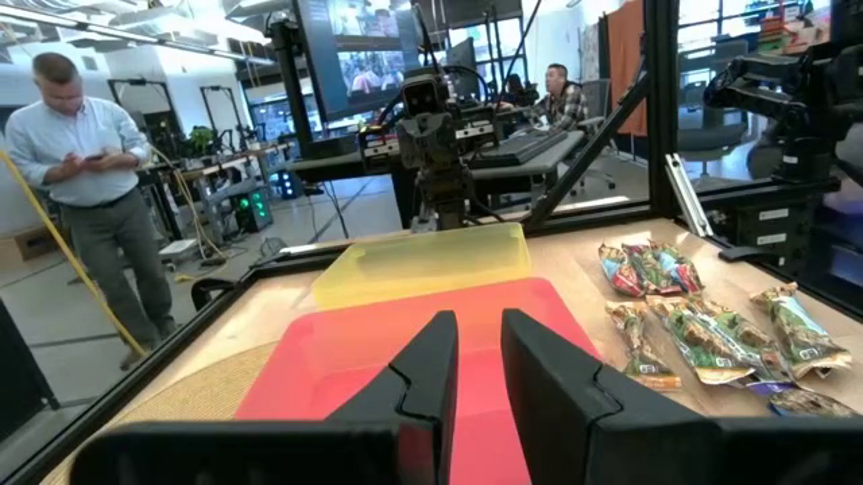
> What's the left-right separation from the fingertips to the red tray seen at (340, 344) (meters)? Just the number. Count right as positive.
-0.108
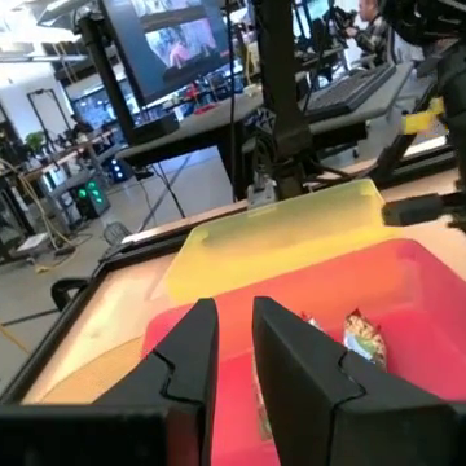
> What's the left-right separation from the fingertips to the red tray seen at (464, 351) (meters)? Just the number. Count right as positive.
0.195
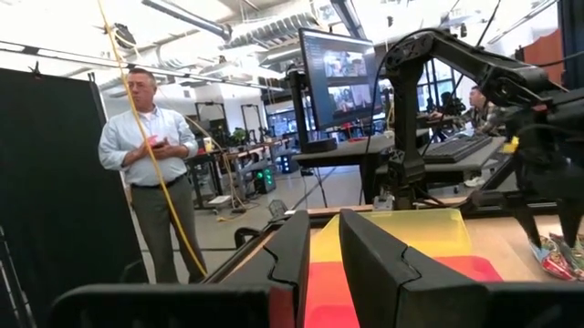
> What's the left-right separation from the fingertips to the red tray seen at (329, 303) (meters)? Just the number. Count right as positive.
0.044
